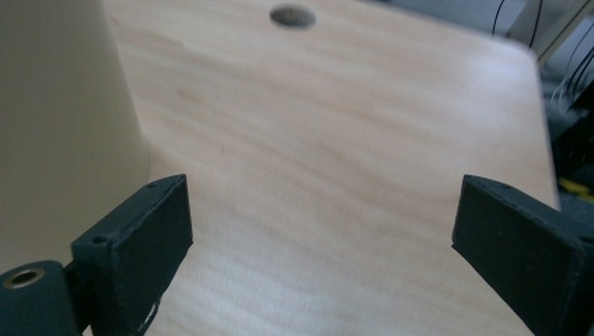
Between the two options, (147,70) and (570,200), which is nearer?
(147,70)

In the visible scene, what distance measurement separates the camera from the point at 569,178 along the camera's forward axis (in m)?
1.07

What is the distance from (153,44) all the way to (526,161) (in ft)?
1.05

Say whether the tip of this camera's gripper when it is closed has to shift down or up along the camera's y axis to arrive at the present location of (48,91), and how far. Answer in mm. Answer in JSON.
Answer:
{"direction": "up", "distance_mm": 32}

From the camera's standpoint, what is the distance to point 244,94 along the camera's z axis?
239 mm

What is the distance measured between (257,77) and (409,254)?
0.18 metres

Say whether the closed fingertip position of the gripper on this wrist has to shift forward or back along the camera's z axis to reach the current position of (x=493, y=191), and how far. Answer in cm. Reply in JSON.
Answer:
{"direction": "back", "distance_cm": 3.2}

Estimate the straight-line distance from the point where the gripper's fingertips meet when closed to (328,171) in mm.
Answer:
91

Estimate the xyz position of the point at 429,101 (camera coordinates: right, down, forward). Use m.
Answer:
(0.113, -0.056, 0.257)

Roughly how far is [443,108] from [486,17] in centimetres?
182.9

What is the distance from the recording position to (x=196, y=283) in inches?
5.99

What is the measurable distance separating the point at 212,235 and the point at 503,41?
1.199 ft

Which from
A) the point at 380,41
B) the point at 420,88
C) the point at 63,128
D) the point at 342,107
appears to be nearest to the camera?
the point at 63,128

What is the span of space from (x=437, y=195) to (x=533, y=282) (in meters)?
0.14

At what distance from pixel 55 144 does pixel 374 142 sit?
0.18m

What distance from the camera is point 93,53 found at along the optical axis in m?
0.11

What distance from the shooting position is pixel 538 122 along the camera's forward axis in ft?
0.84

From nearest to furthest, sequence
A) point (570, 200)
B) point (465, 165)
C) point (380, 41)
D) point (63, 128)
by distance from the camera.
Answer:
point (63, 128) < point (465, 165) < point (380, 41) < point (570, 200)

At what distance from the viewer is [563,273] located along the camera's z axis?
61 millimetres

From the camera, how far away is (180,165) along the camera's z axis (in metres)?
0.19

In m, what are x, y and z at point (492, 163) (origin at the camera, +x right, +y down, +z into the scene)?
(0.144, -0.004, 0.221)

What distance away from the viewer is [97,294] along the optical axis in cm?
6.0

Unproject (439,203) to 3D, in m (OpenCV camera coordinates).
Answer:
(0.092, 0.023, 0.196)

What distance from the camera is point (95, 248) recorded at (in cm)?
5.8

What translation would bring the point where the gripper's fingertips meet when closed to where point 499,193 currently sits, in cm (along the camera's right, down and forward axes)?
(4.4, 0.0, -3.4)

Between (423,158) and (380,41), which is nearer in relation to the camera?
(423,158)

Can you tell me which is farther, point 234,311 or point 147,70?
point 147,70
